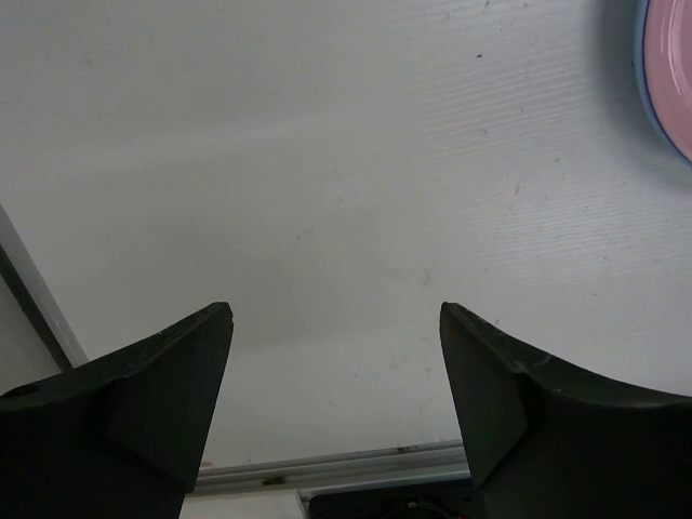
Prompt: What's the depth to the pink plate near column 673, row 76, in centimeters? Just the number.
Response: 22.6

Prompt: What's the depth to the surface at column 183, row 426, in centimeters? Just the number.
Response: 10.7

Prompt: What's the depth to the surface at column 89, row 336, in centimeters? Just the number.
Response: 33.5

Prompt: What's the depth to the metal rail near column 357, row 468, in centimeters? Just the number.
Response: 38.5

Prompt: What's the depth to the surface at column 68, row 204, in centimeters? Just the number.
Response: 28.8

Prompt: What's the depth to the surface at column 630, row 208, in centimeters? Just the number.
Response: 27.3

